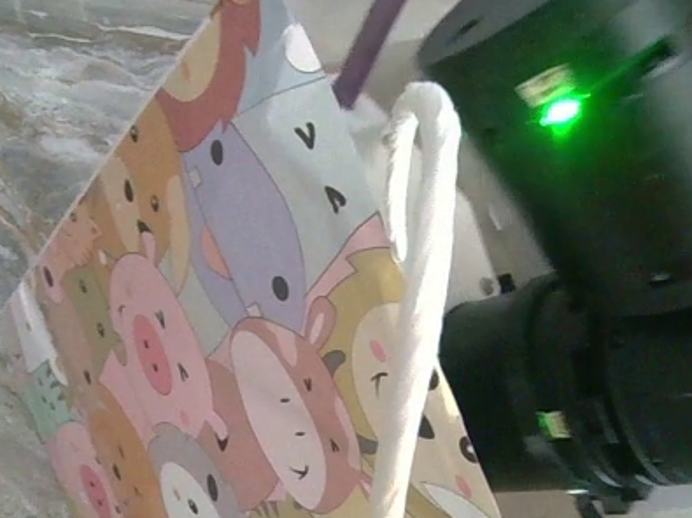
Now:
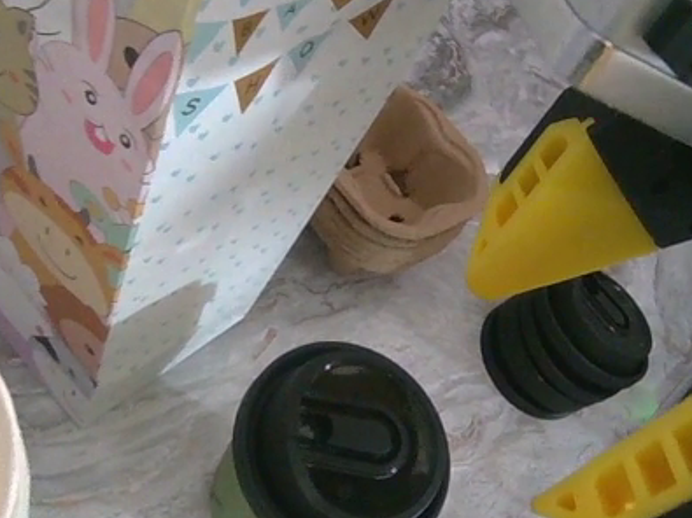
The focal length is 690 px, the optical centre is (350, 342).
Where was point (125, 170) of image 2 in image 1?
out of view
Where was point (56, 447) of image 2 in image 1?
out of view
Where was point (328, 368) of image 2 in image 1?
out of view
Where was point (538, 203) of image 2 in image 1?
out of view
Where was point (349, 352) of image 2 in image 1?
out of view
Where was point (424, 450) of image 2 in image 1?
out of view
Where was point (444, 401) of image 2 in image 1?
out of view
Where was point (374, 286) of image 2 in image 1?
out of view
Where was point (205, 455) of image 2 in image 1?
out of view
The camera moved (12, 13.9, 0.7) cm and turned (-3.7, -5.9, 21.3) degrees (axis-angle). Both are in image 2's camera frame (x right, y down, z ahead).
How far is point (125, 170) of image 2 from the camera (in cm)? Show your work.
Match in image 1: out of view, so can't triangulate
Depth ≈ 17.7 cm
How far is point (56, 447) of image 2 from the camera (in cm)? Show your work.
Match in image 1: out of view, so can't triangulate
Depth ≈ 32.7 cm
